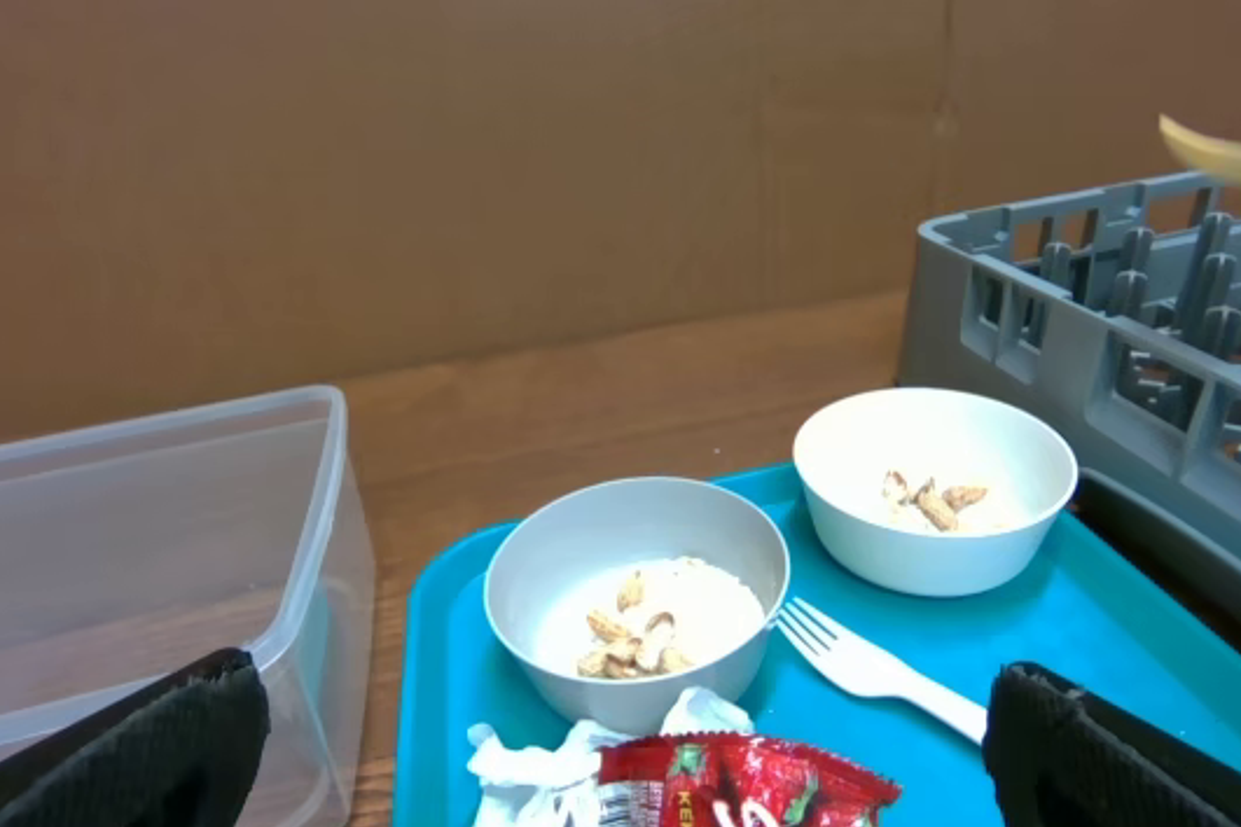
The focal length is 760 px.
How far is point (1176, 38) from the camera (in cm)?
57.7
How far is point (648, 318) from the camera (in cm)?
62.8
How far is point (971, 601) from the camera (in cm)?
32.6
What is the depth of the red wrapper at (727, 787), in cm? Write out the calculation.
True span ≈ 7.8 cm
Edge pixels: (601, 787), (896, 787)
Span in the image = 896 − 601 = 295 px
Distance from the camera = focal length × true span / span in the image = 760 × 7.8 / 295 = 20.1 cm
